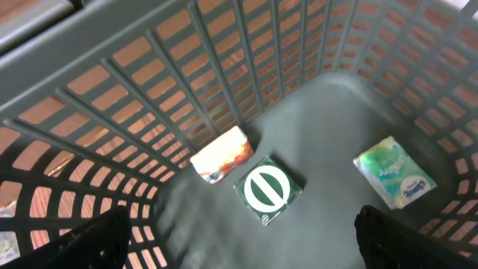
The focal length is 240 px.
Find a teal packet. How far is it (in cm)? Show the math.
Pixel: (400, 182)
Edges: (375, 189), (411, 159)
Apparent size = √((411 − 375)² + (189 − 159)²) = 47 px
True size ≈ 5.4 cm
Distance from the camera = focal length × true size / apparent size = 240 × 5.4 / 47 = 27.6 cm
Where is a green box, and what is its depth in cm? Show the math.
Pixel: (267, 190)
Edges: (249, 170), (285, 209)
Apparent size = √((285 − 249)² + (209 − 170)²) = 53 px
True size ≈ 6.4 cm
Distance from the camera = focal length × true size / apparent size = 240 × 6.4 / 53 = 29.0 cm
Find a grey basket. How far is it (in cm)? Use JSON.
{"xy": [150, 73], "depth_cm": 19.6}
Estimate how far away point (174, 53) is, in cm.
19.5
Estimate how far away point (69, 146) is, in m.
0.198
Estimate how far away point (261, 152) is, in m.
0.343
